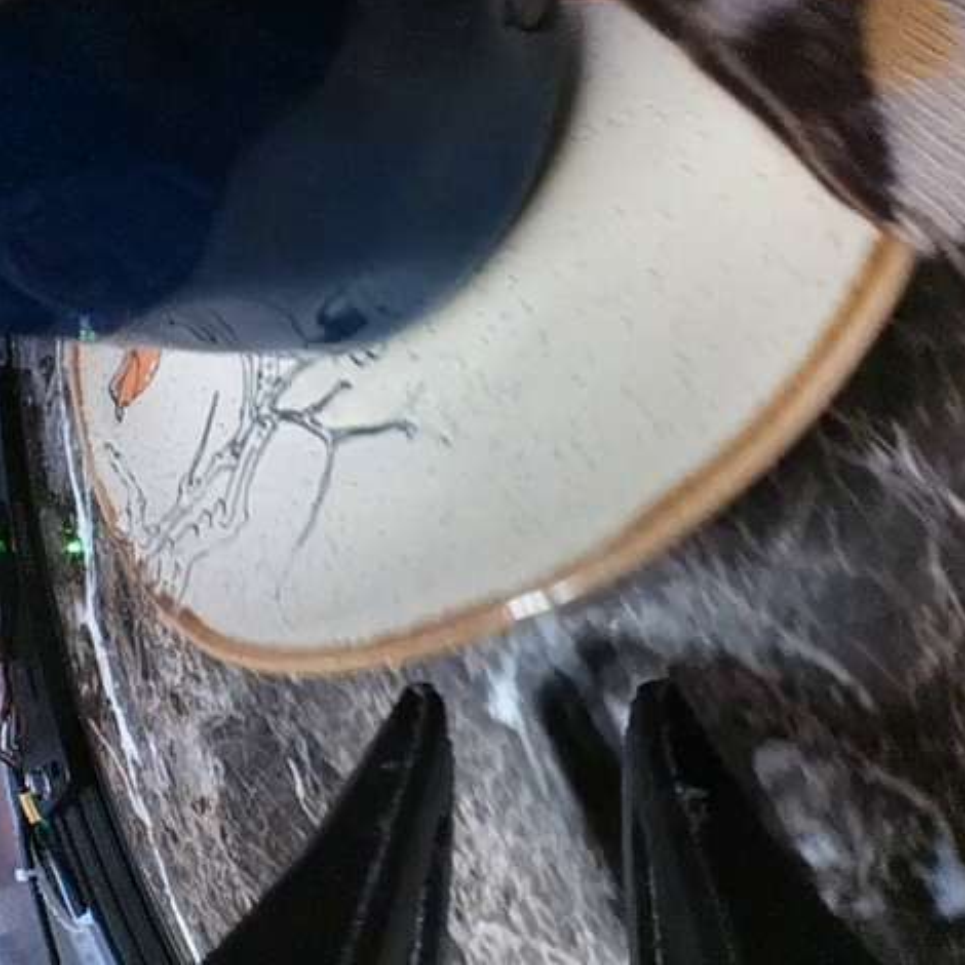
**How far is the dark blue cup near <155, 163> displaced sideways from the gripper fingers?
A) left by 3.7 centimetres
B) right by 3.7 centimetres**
A

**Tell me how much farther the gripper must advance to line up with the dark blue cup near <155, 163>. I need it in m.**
0.013 metres

